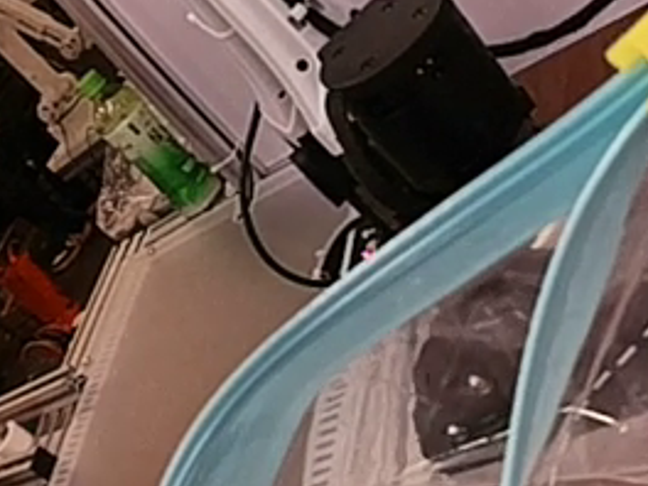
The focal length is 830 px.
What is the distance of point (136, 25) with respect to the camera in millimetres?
823

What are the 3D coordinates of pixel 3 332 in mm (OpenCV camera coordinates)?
(-1487, 436, 3679)

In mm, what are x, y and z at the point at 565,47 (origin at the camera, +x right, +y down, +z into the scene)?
(214, -173, 704)

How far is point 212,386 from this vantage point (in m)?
0.73

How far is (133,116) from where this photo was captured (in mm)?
930

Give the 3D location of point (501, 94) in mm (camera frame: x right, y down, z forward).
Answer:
(65, -54, 297)

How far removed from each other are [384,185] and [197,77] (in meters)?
0.55

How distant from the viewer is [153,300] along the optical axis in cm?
93.2

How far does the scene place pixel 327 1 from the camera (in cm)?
36.8

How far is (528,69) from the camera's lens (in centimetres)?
72.7

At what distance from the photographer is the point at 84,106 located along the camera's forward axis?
1.42 meters

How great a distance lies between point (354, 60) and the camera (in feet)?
0.98

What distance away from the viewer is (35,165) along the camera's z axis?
3816 mm
